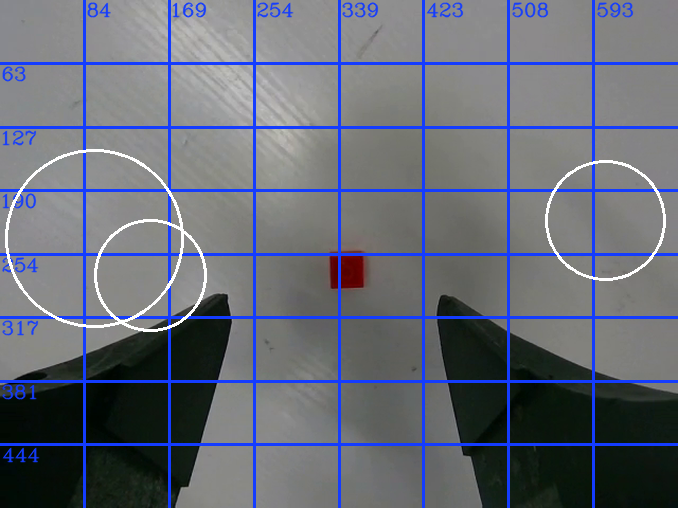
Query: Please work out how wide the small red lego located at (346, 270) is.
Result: 16 mm.
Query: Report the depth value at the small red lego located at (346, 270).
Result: 197 mm.
